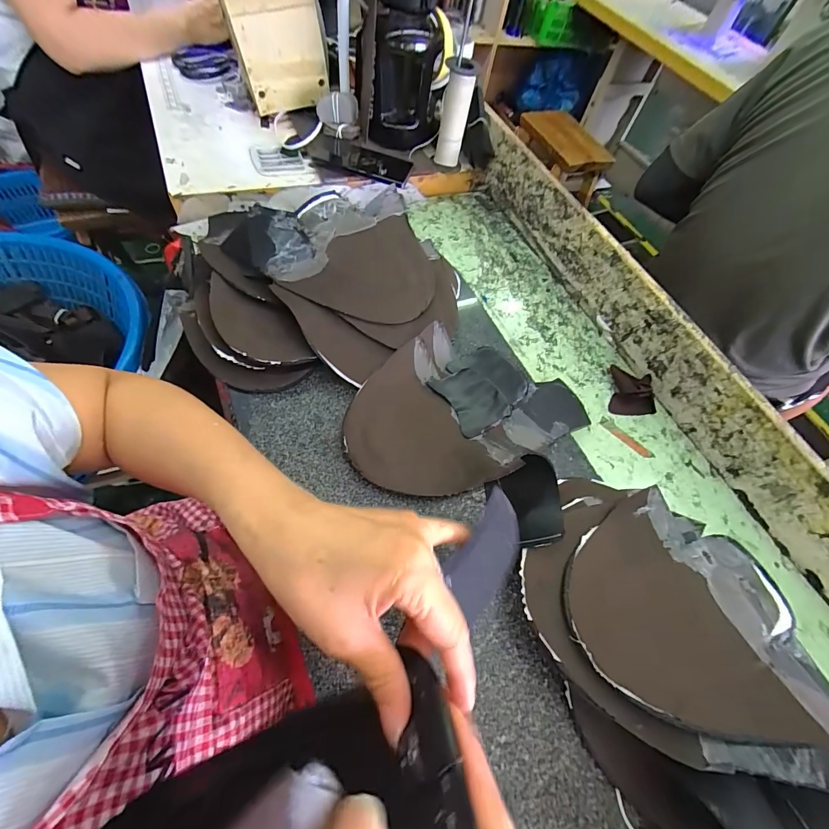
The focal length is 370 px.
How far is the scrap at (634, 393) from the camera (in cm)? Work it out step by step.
Endpoints: (616, 365), (616, 415)
True size ≈ 6.6 cm
Size in the image = 415 - 365 = 50 px
Depth = focal length * true size / size in the image = 370 * 6.6 / 50 = 48.8 cm
